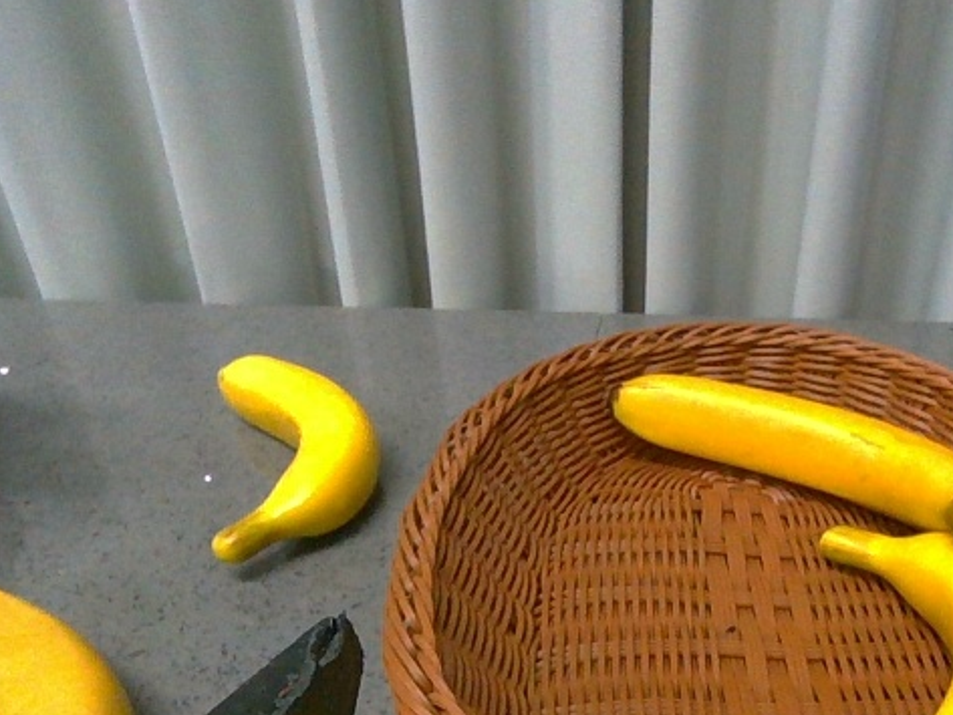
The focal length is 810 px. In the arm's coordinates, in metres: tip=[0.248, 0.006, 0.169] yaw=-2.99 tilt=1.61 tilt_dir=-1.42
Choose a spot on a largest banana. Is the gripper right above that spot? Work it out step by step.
Largest banana: pixel (831, 450)
Where the gripper would land: below the image
Error right in the image: about 0.096 m
Error up in the image: about 0.243 m
Image right, in the arm's axes = (cos(yaw), sin(yaw)) = (cos(-2.99), sin(-2.99)) = (-0.989, -0.151)
Image up, in the arm's axes = (-sin(yaw), cos(yaw)) = (0.151, -0.989)
Move = error right * image right + error up * image up = 0.096 * (-0.989, -0.151) + 0.243 * (0.151, -0.989) = (-0.058, -0.255) m
Target = tip + move = (0.248, 0.006) + (-0.058, -0.255) = (0.190, -0.249) m
Distance to move = sqrt((-0.058)^2 + (-0.255)^2) = 0.262 m
Lined up (within 0.02 m)? 0.262 >= 0.02, so no
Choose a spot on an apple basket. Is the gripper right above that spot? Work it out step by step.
Apple basket: pixel (661, 703)
Where the gripper would land: below the image
Error right in the image: about 0.013 m
Error up in the image: about 0.129 m
Image right, in the arm's axes = (cos(yaw), sin(yaw)) = (cos(-2.99), sin(-2.99)) = (-0.989, -0.151)
Image up, in the arm's axes = (-sin(yaw), cos(yaw)) = (0.151, -0.989)
Move = error right * image right + error up * image up = 0.013 * (-0.989, -0.151) + 0.129 * (0.151, -0.989) = (0.007, -0.130) m
Target = tip + move = (0.248, 0.006) + (0.007, -0.130) = (0.255, -0.124) m
Distance to move = sqrt(0.007^2 + (-0.130)^2) = 0.130 m
Lined up (within 0.02 m)? 0.130 >= 0.02, so no
